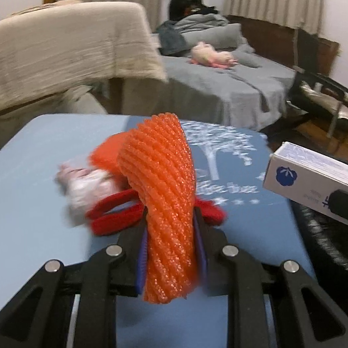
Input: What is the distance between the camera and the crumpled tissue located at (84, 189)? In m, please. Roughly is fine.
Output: 0.21 meters
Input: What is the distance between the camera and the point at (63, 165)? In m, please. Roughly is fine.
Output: 0.26 meters
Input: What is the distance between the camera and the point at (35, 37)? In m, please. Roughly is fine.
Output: 0.36 meters
